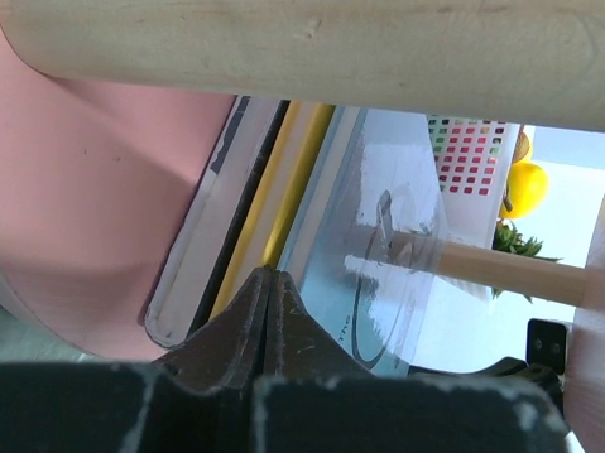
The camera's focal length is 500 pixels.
Question: What depth does the camera see the spot at (29, 235) at (inches)? Digits only.
Answer: 4.9

Question: Taking depth into account, what's the distance between the spot at (129, 139) and the spot at (63, 309) (inches)? Digits only.
Answer: 2.1

Question: Let me check the distance from the spot at (29, 235) to the spot at (315, 229). I need it in inches. Digits only.
Answer: 3.2

Question: Is the spot at (63, 309) nearer to the camera than the spot at (366, 197), or the other way round?
Answer: spot at (63, 309)

Question: What's the range from the camera to the spot at (78, 135) (inches)? Digits only.
Answer: 5.2

Question: Estimate depth: the spot at (315, 229). I need it in inches. Digits only.
Answer: 6.3

